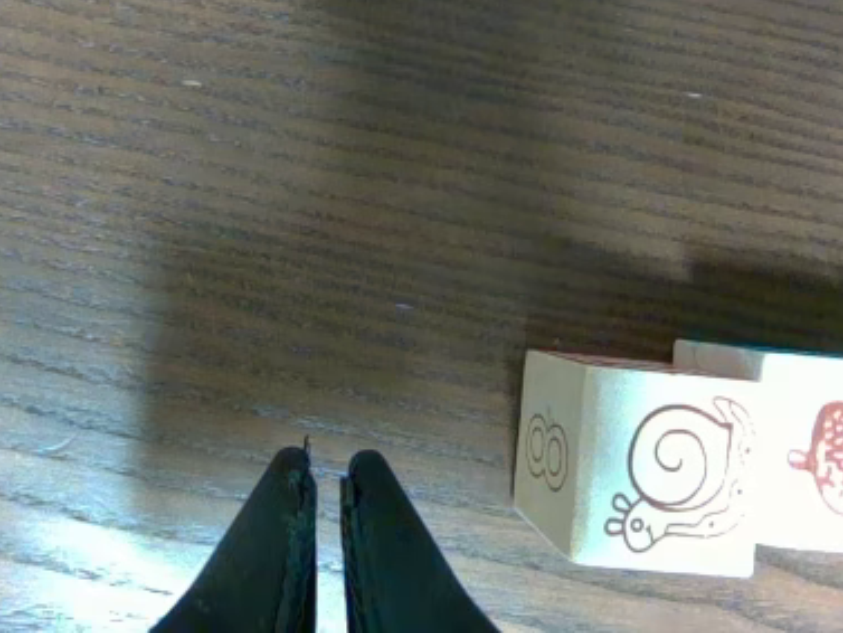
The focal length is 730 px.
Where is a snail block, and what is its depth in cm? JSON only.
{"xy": [633, 486], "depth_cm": 11.1}
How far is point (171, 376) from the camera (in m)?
0.135
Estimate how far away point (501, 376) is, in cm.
14.1
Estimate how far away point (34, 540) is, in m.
0.130
